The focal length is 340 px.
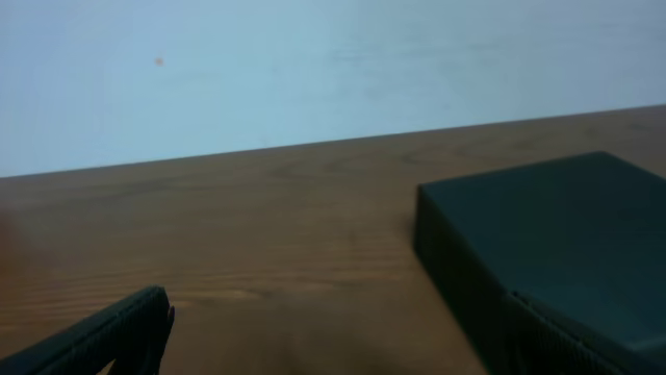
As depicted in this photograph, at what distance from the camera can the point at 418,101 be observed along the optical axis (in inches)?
23.46

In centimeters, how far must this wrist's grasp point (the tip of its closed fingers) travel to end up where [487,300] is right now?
16.9

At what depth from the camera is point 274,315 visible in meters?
0.299

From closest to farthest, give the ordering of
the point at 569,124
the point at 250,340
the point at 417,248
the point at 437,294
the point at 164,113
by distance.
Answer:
the point at 250,340, the point at 437,294, the point at 417,248, the point at 164,113, the point at 569,124

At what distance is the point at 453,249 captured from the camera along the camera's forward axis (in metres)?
0.260

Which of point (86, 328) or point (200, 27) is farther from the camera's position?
point (200, 27)

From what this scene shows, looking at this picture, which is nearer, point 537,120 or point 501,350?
point 501,350

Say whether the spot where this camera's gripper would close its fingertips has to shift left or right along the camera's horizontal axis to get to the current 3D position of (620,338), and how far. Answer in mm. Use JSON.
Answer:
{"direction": "right", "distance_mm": 145}

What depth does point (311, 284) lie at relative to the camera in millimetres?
325

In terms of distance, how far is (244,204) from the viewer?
0.459 m

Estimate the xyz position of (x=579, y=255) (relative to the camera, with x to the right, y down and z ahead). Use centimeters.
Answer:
(16.0, 4.5, 22.0)

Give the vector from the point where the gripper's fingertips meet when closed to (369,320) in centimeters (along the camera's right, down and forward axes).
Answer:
(3.0, 7.9, 19.2)

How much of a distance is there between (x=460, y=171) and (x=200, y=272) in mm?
367

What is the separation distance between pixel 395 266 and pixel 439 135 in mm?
339

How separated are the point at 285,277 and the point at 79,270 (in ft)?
0.767

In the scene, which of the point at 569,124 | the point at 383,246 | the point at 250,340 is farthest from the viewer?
the point at 569,124

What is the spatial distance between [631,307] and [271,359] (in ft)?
0.776

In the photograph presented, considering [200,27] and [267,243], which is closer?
[267,243]

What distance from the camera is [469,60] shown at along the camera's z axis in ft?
1.867

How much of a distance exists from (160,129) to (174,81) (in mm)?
90

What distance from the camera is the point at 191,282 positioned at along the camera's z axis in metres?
0.339

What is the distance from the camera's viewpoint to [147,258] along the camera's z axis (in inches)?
14.79

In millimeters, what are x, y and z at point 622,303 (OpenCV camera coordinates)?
(160, 64, 186)

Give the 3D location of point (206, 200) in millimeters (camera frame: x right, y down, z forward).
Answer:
(-182, 18, 476)

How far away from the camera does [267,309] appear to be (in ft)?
0.996

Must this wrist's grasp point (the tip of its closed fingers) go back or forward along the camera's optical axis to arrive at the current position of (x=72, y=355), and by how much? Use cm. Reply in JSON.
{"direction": "back", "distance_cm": 3.3}

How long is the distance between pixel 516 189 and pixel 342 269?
17.7cm
